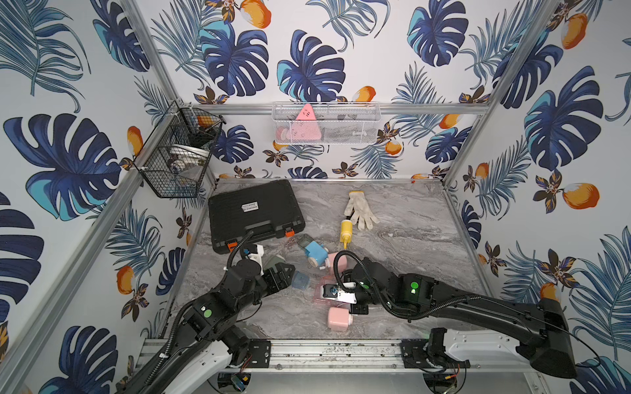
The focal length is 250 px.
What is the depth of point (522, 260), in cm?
80.4
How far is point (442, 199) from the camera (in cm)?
118.2
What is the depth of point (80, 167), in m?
0.564
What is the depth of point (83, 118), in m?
0.576
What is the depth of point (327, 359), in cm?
75.4
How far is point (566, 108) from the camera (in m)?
0.665
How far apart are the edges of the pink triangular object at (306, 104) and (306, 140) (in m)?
0.128
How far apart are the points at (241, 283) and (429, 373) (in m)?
0.572
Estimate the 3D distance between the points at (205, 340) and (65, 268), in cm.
34.4
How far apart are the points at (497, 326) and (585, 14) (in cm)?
81.3
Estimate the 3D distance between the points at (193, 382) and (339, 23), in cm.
104.0
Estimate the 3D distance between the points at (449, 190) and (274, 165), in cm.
90.1
